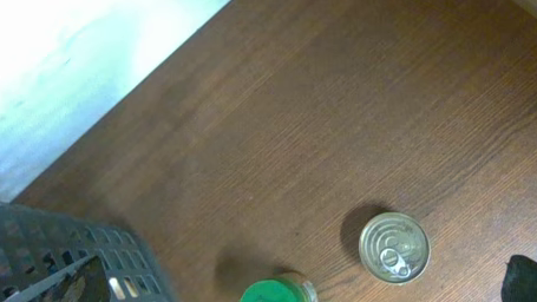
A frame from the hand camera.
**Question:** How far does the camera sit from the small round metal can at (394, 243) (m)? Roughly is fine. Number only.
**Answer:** 0.42

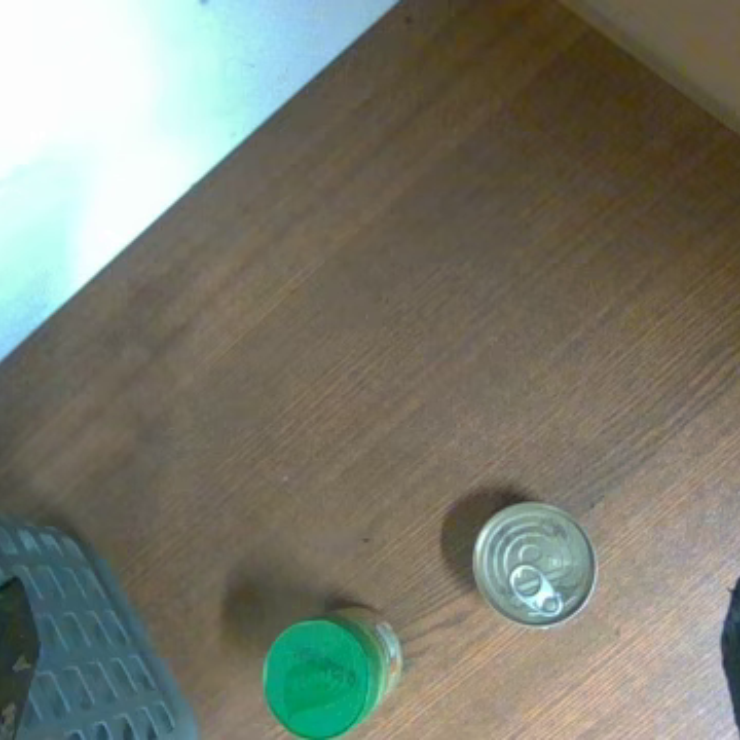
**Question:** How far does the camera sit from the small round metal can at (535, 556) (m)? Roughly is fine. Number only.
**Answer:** 0.42

